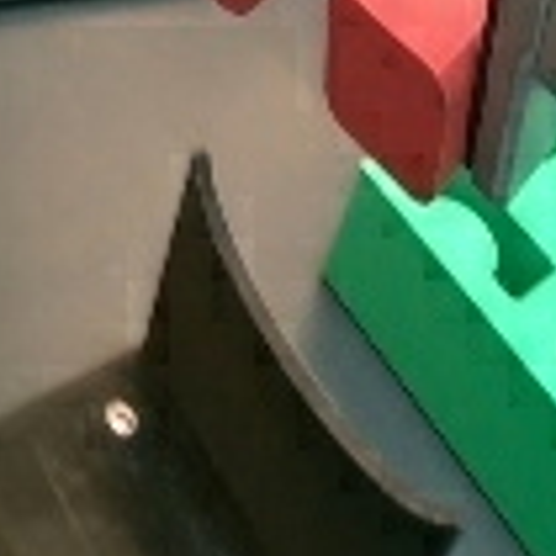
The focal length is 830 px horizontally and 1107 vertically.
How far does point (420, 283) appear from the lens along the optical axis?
33.4 centimetres

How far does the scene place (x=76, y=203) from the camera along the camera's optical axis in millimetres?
346

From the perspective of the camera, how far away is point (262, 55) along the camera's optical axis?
0.459 meters

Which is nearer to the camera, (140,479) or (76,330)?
(140,479)

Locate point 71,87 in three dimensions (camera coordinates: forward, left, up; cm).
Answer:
(38.7, 9.6, 6.7)

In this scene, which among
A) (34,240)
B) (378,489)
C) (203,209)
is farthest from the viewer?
(34,240)

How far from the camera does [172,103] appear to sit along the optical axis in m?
0.407

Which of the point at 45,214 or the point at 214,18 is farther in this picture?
the point at 214,18

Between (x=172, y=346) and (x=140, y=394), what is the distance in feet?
0.055

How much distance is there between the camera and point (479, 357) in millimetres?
322

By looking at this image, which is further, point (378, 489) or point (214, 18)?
point (214, 18)

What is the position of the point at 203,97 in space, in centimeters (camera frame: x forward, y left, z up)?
(41.8, 3.7, 6.9)

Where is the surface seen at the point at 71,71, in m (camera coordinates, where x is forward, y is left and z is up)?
(0.392, 0.098, 0.074)

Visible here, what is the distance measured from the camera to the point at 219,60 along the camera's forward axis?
441mm

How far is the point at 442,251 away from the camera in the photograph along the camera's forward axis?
32.8 centimetres

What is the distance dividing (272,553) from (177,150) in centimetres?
16.2

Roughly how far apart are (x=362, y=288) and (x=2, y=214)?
14.9cm

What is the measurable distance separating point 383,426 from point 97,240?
12.8cm

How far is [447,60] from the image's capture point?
0.376ft

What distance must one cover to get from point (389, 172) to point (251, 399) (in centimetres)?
14.5

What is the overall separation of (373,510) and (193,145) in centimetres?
19.4

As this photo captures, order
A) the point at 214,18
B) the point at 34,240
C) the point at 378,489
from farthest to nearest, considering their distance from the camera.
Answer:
the point at 214,18, the point at 34,240, the point at 378,489

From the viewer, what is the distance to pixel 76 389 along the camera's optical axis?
289 millimetres
